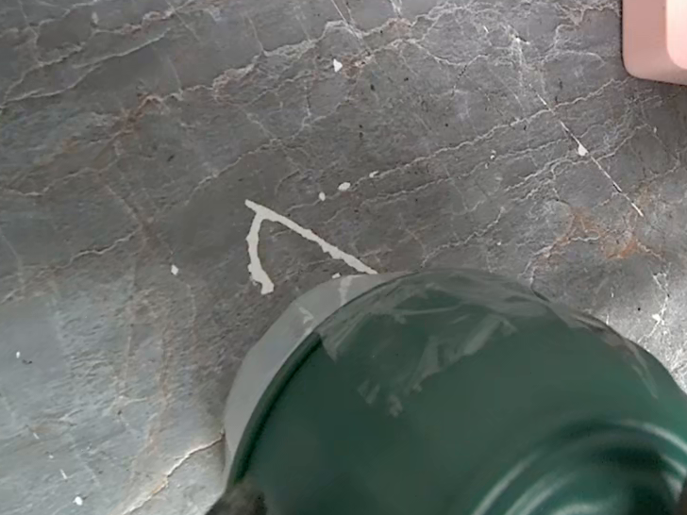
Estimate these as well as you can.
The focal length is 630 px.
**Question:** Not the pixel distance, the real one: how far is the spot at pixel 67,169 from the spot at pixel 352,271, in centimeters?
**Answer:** 7.9 centimeters.

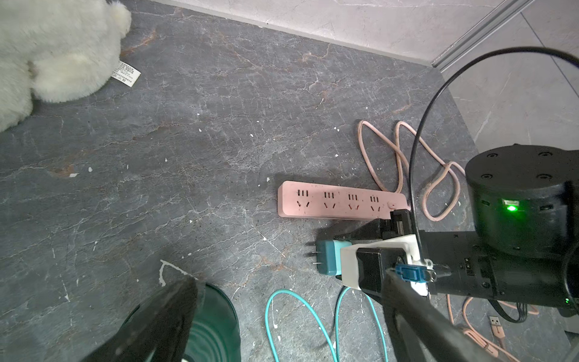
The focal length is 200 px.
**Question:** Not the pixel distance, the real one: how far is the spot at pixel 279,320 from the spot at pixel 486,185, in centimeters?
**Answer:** 24.0 centimeters.

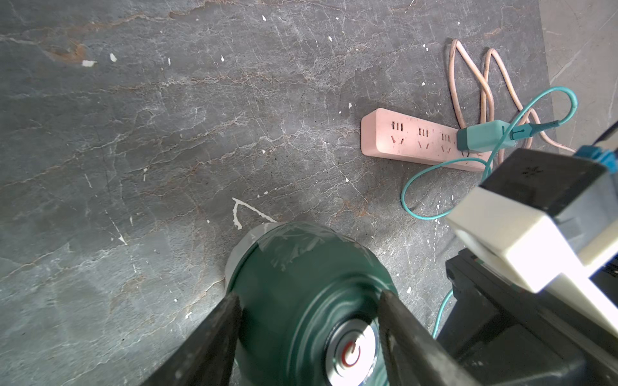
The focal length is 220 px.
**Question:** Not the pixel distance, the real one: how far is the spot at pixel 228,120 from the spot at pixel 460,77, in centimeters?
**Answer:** 36.2 centimeters.

